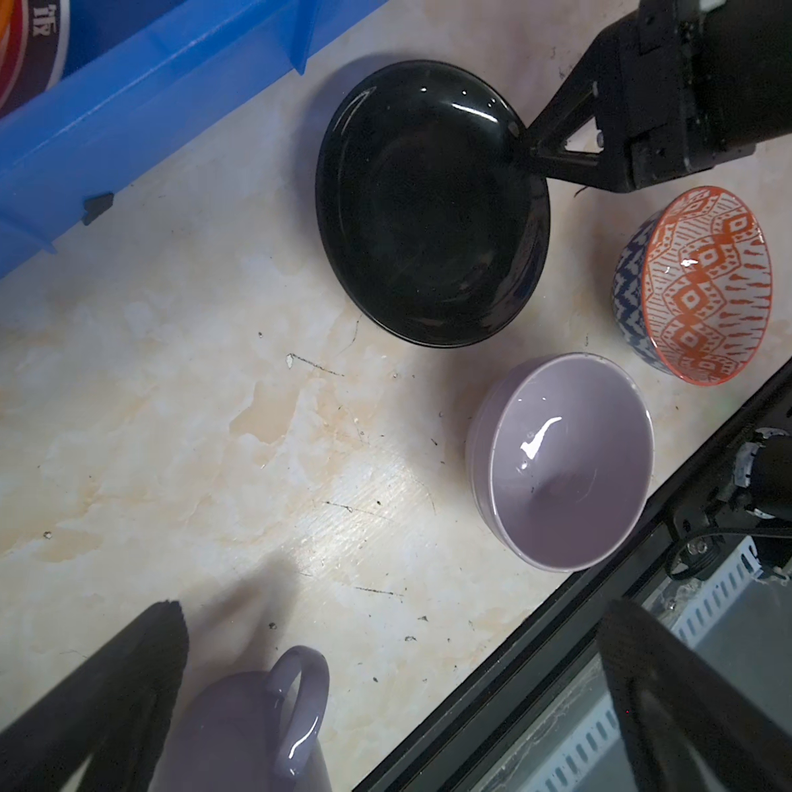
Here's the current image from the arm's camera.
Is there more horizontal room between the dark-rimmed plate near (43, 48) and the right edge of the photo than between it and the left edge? yes
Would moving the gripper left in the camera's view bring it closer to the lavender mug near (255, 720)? yes
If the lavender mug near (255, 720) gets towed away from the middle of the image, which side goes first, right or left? left
